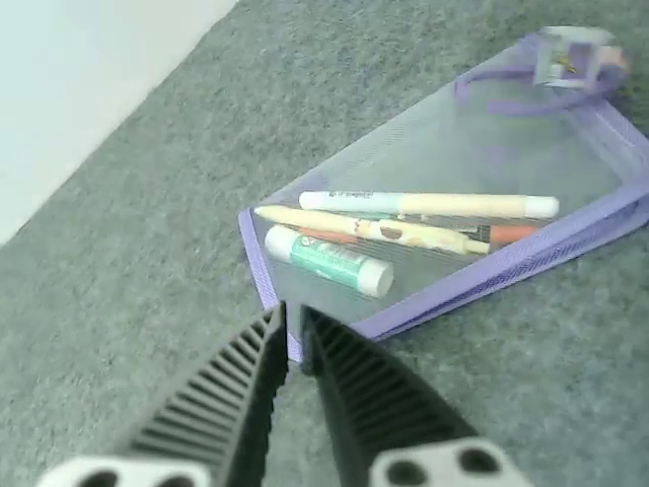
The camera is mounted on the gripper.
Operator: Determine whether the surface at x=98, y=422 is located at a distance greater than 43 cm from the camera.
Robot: no
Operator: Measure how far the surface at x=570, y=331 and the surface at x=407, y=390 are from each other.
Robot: approx. 15.2 cm
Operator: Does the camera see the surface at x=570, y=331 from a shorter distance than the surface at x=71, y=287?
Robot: yes
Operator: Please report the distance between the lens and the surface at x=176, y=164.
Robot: approx. 40.3 cm
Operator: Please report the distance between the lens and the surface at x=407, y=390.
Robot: approx. 9.5 cm
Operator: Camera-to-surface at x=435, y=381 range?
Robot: approx. 22.3 cm
